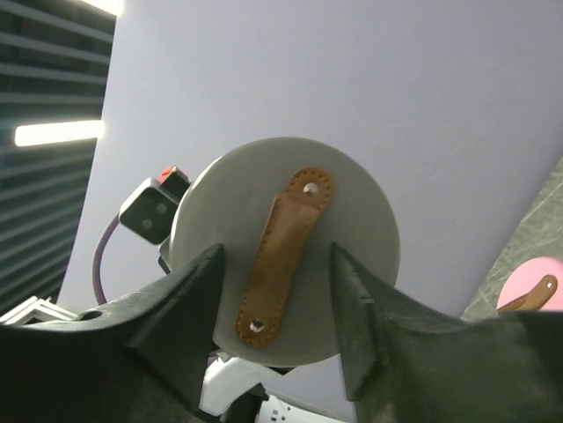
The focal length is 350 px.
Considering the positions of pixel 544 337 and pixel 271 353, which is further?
pixel 271 353

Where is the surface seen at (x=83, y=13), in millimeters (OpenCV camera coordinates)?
(-1601, -1529, 2674)

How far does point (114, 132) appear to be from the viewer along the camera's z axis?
0.72 meters

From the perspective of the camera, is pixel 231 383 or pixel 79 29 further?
pixel 79 29

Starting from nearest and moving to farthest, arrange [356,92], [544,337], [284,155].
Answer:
[544,337], [284,155], [356,92]

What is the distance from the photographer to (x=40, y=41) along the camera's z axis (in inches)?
98.21

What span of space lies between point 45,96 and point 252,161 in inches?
130.11

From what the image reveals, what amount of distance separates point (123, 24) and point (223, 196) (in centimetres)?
69.1

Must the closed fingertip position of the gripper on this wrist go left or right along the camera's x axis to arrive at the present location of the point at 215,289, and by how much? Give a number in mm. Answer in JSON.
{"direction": "left", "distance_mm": 21}

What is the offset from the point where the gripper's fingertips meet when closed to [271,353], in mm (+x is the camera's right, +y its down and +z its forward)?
(-2, 47, 9)

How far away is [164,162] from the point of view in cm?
72.6

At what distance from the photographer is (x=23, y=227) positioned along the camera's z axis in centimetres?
302.9

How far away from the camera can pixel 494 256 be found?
27.45 inches

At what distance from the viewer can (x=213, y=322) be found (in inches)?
4.87

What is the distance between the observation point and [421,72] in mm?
629

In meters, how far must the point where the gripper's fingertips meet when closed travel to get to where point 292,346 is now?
0.04

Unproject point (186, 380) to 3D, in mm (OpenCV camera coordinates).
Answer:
(-28, 46, 94)

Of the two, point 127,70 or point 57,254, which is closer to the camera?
point 127,70

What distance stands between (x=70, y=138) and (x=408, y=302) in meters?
3.44

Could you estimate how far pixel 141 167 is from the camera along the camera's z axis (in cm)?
73.7

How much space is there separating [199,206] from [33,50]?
10.447 ft

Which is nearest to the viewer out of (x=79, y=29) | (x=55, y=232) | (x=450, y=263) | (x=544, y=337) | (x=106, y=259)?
(x=544, y=337)

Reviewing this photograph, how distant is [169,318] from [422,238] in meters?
0.70

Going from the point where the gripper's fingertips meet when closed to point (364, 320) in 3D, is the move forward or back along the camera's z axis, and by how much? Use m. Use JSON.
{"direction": "back", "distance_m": 0.076}

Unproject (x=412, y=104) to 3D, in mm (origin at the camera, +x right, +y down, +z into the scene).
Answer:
(233, -197, 646)

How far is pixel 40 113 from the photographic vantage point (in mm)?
2722

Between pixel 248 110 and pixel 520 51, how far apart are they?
497 mm
